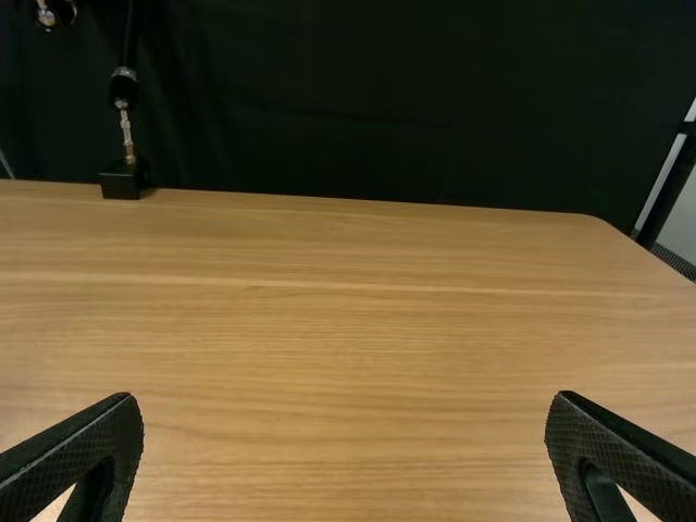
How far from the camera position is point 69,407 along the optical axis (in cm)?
27.0

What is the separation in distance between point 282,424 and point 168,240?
0.920ft

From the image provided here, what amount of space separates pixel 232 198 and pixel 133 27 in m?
0.260

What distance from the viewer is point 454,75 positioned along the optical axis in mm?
646

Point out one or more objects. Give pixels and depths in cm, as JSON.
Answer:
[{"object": "black stand", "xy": [124, 178], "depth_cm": 54.3}]

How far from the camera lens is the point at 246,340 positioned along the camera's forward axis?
342mm

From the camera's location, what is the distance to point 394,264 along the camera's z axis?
470 millimetres

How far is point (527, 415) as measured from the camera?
30.0 centimetres

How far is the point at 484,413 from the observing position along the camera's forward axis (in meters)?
0.298

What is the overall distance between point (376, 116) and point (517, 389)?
0.488 metres

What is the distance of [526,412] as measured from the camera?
30.2cm

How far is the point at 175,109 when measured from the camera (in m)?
0.657

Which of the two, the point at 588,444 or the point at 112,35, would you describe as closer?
the point at 588,444

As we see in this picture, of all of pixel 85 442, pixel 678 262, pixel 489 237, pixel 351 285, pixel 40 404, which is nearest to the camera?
pixel 85 442

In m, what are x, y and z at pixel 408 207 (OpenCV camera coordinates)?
(0.099, -0.082, 0.619)

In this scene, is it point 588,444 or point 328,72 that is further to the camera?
point 328,72

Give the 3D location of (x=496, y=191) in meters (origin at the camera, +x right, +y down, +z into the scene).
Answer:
(0.276, -0.126, 0.747)

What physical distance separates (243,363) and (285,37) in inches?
19.70
